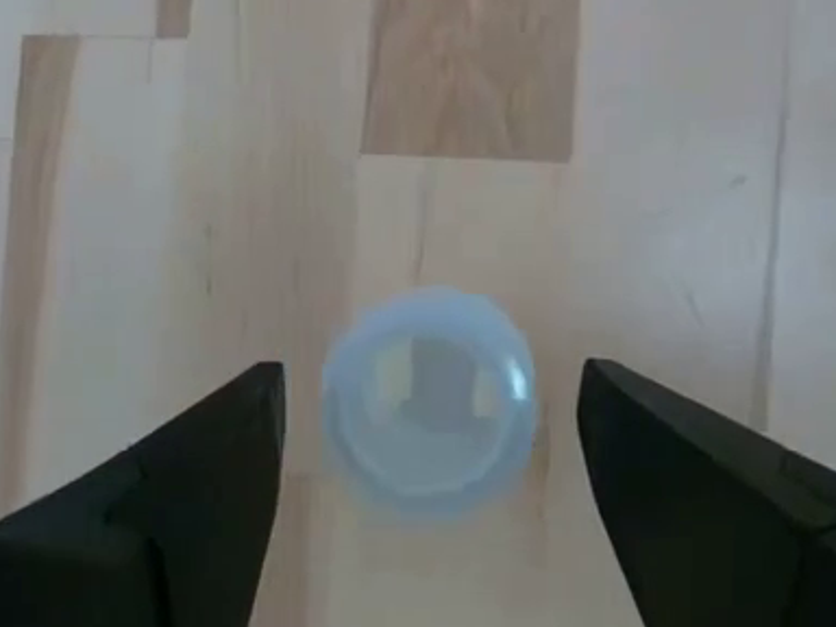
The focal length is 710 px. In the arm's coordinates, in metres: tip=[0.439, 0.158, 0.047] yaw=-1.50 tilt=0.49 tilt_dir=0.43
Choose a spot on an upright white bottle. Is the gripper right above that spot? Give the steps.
Upright white bottle: pixel (425, 401)
Going straight down, the gripper lands at: (441, 392)
Error right in the image ≈ -0.001 m
Error up in the image ≈ 0.000 m
Image right, in the arm's axes = (cos(yaw), sin(yaw)) = (cos(-1.50), sin(-1.50)) = (0.071, -0.997)
Image up, in the arm's axes = (-sin(yaw), cos(yaw)) = (0.997, 0.071)
Move = error right × image right + error up × image up = -0.001 × (0.071, -0.997) + 0.000 × (0.997, 0.071) = (0.000, 0.001) m
Target = tip + move = (0.439, 0.158) + (0.000, 0.001) = (0.439, 0.159) m
Distance to move = √(0.000² + 0.001²) = 0.001 m
Lined up (within 0.02 m)? 0.001 < 0.02, so yes
